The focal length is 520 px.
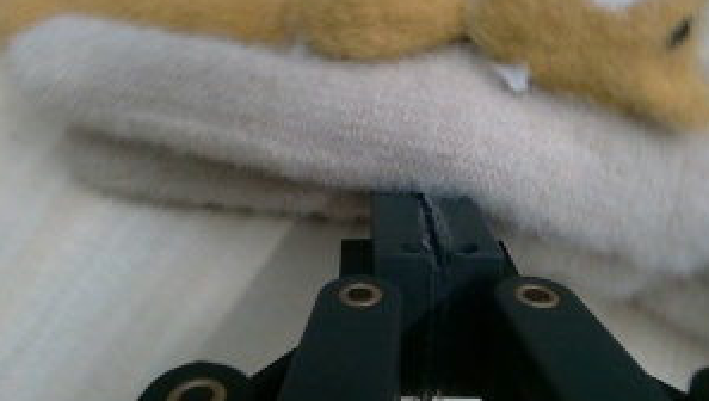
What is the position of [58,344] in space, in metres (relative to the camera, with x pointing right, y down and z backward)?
(-0.057, 0.028, -0.103)

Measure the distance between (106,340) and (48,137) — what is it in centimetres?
4.7

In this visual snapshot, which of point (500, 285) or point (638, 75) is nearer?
point (500, 285)

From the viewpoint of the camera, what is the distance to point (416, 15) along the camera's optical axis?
0.327 feet

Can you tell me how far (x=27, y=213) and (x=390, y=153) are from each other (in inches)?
3.08

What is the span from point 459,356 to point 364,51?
5.9 cm

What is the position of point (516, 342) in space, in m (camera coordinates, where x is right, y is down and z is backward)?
(0.020, 0.017, -0.063)

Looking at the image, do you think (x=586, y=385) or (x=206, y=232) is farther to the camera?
(x=206, y=232)

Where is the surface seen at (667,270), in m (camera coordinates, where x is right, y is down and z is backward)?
(0.066, 0.015, -0.108)

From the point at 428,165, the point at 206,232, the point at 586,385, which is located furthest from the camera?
the point at 206,232

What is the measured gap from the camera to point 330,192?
0.10m

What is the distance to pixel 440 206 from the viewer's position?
8.8 cm

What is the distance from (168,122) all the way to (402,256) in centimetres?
5.7

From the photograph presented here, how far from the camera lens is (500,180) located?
3.53 inches

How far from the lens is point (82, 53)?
10.3 cm

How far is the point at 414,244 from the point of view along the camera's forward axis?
7.8 centimetres

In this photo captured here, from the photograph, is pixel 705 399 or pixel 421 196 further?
pixel 421 196

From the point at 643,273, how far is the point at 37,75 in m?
0.12

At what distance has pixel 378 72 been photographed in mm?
101

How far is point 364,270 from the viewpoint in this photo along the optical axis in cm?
8.5

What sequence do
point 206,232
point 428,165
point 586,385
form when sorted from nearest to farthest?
point 586,385 → point 428,165 → point 206,232

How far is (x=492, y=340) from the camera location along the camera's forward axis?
7.2cm

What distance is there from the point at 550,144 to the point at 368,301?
2.18 inches
